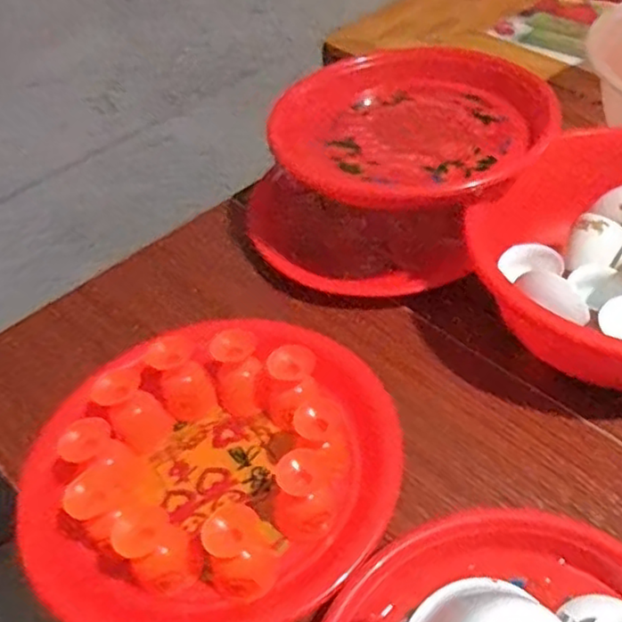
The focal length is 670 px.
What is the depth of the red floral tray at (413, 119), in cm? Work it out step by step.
Endpoints: (267, 145), (559, 106)
Physical size ≈ 27.0 cm
Size in the image = √((559 − 267)² + (145 − 106)²) = 295 px
Depth = focal length × physical size / size in the image = 670 × 27.0 / 295 = 61.3 cm
